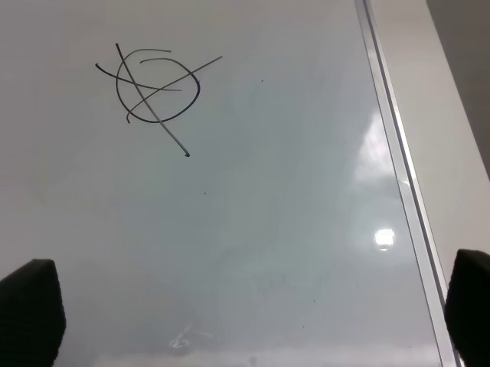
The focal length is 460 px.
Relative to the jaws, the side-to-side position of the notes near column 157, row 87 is nine centimetres left.
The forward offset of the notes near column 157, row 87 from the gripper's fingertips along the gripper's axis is thirty-nine centimetres.
